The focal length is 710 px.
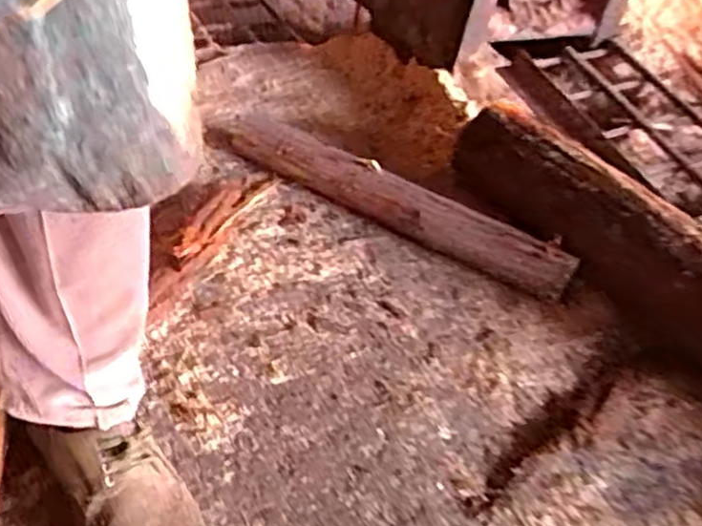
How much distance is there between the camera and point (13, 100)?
0.355 meters

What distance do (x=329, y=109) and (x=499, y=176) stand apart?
356 mm

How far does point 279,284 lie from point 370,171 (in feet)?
0.759

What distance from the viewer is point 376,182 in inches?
40.24

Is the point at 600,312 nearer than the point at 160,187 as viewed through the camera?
No

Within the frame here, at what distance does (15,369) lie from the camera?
55.3 centimetres

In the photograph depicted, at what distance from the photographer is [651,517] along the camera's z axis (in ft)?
2.425

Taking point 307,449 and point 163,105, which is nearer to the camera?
point 163,105

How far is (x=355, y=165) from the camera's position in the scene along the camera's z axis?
3.415 feet

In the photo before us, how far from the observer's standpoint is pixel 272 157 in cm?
108.5

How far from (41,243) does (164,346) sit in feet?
1.068

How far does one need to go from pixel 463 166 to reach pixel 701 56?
2.034 ft

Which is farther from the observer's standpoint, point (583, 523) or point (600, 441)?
point (600, 441)

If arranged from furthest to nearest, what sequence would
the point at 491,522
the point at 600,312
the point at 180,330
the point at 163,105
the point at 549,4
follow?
the point at 549,4 > the point at 600,312 > the point at 180,330 > the point at 491,522 > the point at 163,105

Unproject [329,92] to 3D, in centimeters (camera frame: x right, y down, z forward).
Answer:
(-4.4, -31.9, 133.6)

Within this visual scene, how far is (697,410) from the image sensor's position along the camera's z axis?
85.9cm

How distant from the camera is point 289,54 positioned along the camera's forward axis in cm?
142.8

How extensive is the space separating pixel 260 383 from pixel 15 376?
0.279 meters

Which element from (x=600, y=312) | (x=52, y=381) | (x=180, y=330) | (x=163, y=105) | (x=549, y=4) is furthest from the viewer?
(x=549, y=4)

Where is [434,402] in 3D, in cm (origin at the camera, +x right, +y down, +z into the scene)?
(8.5, 15.0, 80.0)

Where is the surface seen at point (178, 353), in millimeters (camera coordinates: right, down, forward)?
(-192, 101, 773)

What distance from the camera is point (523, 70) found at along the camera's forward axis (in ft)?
4.513

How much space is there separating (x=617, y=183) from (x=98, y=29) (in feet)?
2.590
